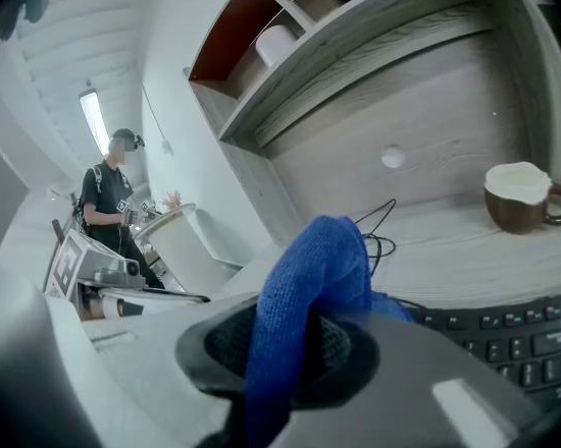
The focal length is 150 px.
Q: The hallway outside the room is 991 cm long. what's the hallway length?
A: 991 cm
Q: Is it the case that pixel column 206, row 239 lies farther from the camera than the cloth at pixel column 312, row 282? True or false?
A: True.
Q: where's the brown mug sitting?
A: It's on the light desk surface, under the wooden shelf.
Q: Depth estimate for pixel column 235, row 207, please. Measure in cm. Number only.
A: 84
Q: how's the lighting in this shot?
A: It's bright overall, with the white walls and ceiling looking washed out.
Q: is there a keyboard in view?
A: Yes, part of a black keyboard shows at the right edge.
